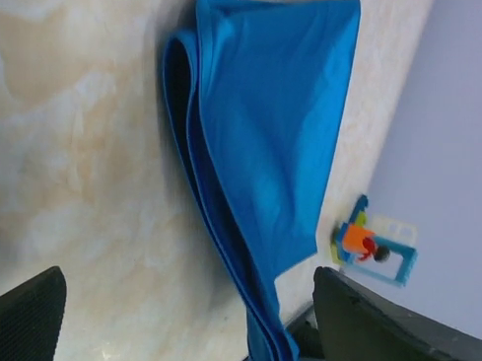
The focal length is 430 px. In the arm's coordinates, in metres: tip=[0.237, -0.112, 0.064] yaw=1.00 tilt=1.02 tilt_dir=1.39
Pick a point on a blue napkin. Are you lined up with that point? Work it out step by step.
Blue napkin: at (256, 68)
Where the gripper would land, going straight down: (79, 231)
Gap right in the image ~ 0.144 m
Gap up in the image ~ 0.042 m
Image right, in the arm's axes = (cos(yaw), sin(yaw)) = (cos(1.00), sin(1.00)) = (0.540, 0.841)
Image up, in the arm's axes = (-sin(yaw), cos(yaw)) = (-0.841, 0.540)
Move = gap right * image right + gap up * image up = 0.144 * (0.540, 0.841) + 0.042 * (-0.841, 0.540) = (0.042, 0.144) m
Target = tip + move = (0.237, -0.112) + (0.042, 0.144) = (0.279, 0.032) m
Length of the move = sqrt(0.042**2 + 0.144**2) = 0.150 m
Lined up (within 0.02 m)? 0.150 >= 0.02, so no
